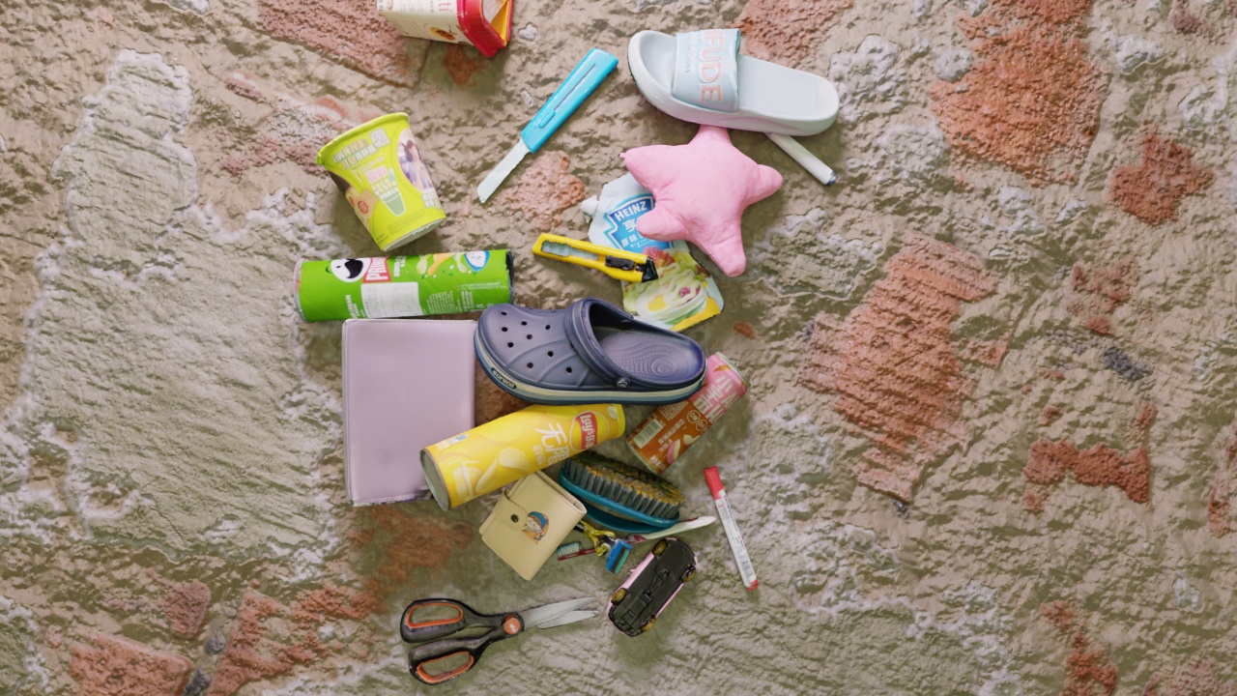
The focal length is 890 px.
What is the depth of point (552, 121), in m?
1.006
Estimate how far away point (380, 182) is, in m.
0.916
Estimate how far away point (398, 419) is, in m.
0.921
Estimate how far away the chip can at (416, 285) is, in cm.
98.5
